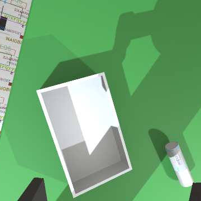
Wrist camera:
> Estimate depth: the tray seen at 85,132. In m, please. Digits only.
0.238
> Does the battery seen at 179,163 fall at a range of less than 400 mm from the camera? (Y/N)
Y
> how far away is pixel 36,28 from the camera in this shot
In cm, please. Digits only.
22.1
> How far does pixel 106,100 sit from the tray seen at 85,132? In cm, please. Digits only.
5.1
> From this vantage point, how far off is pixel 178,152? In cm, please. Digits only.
25.6
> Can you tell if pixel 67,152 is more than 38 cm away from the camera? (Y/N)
N
